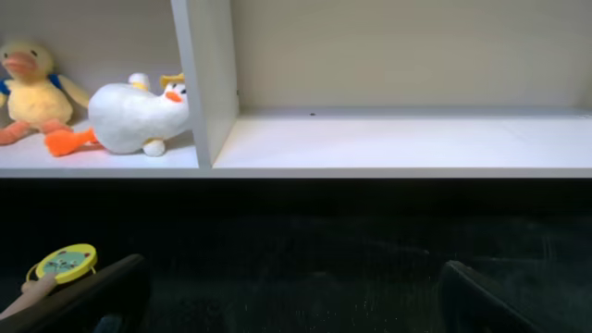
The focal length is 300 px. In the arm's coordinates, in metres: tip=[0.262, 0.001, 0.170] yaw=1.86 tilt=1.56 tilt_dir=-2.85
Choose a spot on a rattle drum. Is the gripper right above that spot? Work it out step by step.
Rattle drum: at (63, 264)
Going straight down, the gripper lands: below the image
Gap right in the image ≈ -0.231 m
Gap up in the image ≈ 0.132 m
Image right, in the arm's axes = (cos(yaw), sin(yaw)) = (cos(1.86), sin(1.86)) = (-0.285, 0.958)
Image up, in the arm's axes = (-sin(yaw), cos(yaw)) = (-0.958, -0.285)
Move = gap right × image right + gap up × image up = -0.231 × (-0.285, 0.958) + 0.132 × (-0.958, -0.285) = (-0.061, -0.259) m
Goal = tip + move = (0.262, 0.001) + (-0.061, -0.259) = (0.201, -0.258) m
Distance to move = √((-0.061)² + (-0.259)²) = 0.266 m
Lined up (within 0.02 m)? 0.266 ≥ 0.02, so no
